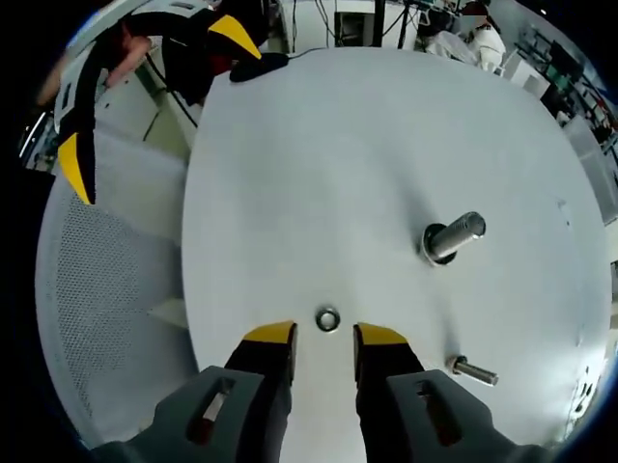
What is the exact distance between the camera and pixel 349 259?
0.527 ft

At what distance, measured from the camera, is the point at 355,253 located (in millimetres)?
162

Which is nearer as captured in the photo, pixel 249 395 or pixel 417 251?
pixel 249 395

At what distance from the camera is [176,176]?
0.677ft

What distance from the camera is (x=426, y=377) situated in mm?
52

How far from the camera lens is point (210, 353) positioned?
0.471ft

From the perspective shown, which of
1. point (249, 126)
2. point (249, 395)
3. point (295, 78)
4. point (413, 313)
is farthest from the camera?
point (295, 78)

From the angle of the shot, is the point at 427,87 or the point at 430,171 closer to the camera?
the point at 430,171

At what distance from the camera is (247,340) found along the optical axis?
8.0 cm

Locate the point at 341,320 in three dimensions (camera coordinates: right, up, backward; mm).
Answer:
(19, -64, -147)

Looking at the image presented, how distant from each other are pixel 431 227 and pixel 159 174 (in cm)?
29.1

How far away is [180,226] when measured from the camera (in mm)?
191

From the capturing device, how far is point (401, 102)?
0.217m

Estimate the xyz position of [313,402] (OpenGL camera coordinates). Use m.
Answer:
(-0.002, -0.135, -0.126)

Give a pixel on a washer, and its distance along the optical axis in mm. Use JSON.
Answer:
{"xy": [327, 319], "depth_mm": 148}

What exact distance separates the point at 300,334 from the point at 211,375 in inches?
3.96

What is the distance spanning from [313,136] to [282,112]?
0.210 ft

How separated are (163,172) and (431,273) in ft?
1.002
